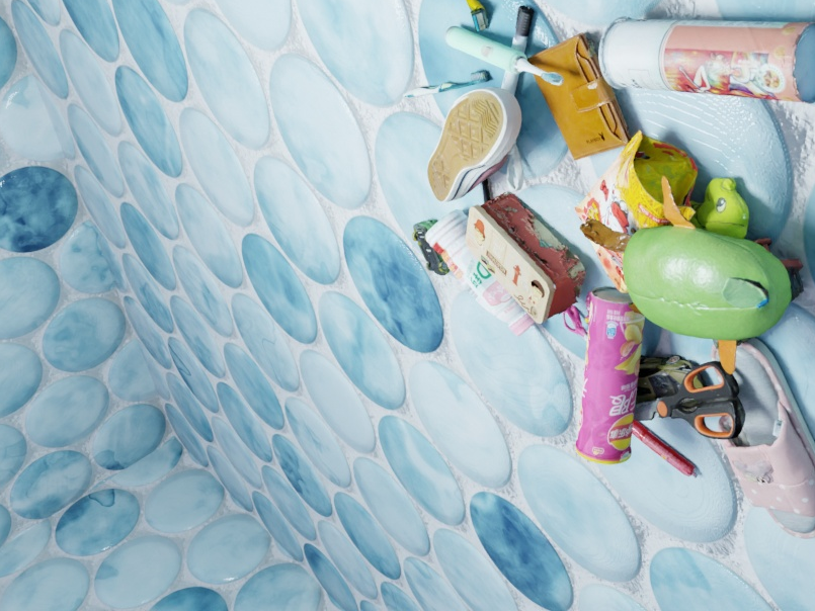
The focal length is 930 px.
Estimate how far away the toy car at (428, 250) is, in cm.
141.1
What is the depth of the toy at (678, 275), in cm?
92.5
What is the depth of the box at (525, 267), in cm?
121.7
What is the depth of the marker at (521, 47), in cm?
108.6
